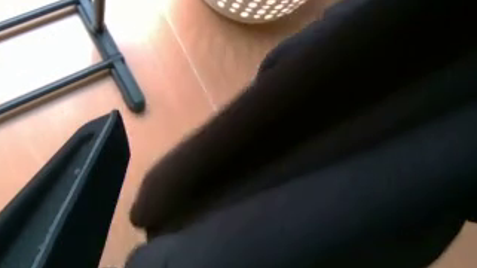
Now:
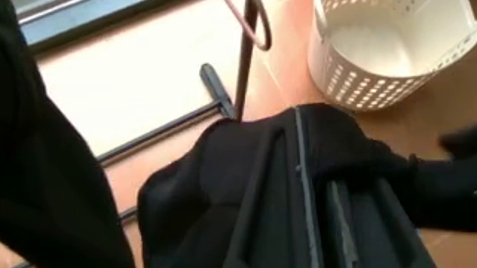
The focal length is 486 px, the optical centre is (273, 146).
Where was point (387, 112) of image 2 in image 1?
[274, 27]
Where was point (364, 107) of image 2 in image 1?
[250, 18]
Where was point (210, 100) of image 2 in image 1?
out of view
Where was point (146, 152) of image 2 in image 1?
out of view
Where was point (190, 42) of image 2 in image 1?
out of view
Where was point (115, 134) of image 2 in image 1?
out of view
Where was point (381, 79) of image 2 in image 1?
out of view
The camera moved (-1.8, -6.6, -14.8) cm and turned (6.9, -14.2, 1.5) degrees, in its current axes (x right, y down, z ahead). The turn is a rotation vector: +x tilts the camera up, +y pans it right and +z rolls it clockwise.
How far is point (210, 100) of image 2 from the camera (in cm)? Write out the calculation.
Same point in image 1: out of view, so can't triangulate
Estimated depth ≈ 136.5 cm
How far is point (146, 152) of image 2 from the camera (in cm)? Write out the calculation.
Same point in image 1: out of view, so can't triangulate
Estimated depth ≈ 130.7 cm
